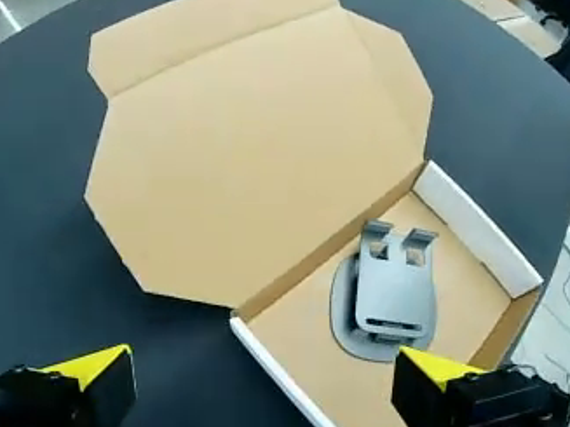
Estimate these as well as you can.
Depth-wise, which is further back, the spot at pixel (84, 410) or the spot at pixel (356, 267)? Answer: the spot at pixel (356, 267)
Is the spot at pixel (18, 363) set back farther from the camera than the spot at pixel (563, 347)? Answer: no
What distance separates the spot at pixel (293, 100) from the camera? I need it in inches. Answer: around 9.0 inches
